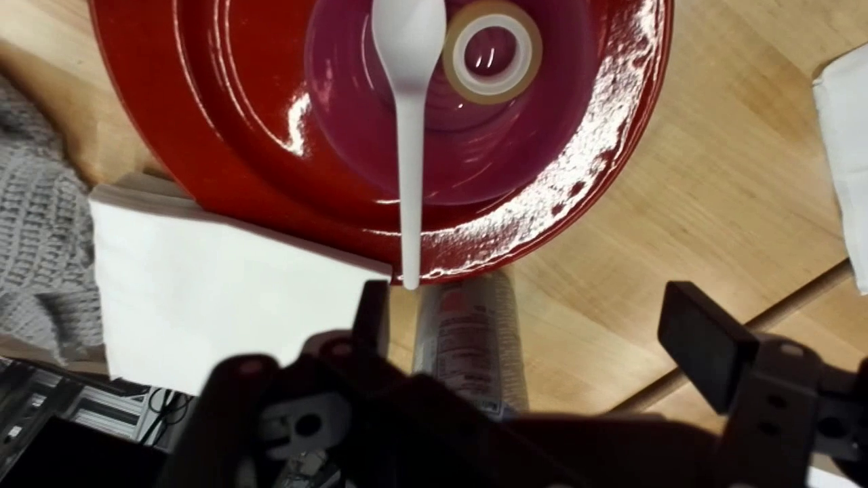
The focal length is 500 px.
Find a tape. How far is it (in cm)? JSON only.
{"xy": [489, 90], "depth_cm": 23.6}
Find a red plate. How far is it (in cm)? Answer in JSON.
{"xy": [218, 107], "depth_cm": 25.6}
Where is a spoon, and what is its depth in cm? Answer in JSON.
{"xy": [408, 21], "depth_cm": 21.9}
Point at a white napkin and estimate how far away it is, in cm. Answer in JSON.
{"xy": [221, 289], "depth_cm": 29.9}
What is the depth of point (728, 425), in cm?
8.4
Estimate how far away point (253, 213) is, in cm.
28.2
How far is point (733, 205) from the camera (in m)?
0.29
